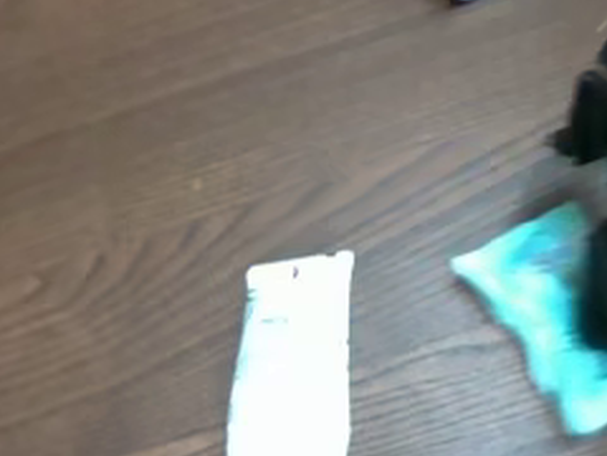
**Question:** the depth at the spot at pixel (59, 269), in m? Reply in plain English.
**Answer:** The spot at pixel (59, 269) sits 0.526 meters from the camera.

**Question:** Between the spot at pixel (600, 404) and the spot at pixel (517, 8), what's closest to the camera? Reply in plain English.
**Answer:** Comparing how far the spot at pixel (600, 404) and the spot at pixel (517, 8) are from the camera, the nearer is the spot at pixel (600, 404).

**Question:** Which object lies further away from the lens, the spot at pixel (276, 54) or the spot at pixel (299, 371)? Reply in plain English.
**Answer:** Depth comparison of the spot at pixel (276, 54) and the spot at pixel (299, 371): the farther is the spot at pixel (276, 54).

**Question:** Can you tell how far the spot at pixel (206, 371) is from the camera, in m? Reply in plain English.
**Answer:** From the viewpoint of this photo, the spot at pixel (206, 371) is 0.492 meters away.

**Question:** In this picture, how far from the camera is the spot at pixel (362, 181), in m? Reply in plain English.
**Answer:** By my estimate, the spot at pixel (362, 181) is 0.519 meters from the camera.

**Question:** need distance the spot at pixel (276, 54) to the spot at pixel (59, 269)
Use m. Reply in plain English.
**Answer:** A string stretched from the spot at pixel (276, 54) to the spot at pixel (59, 269) would measure 0.195 meters.

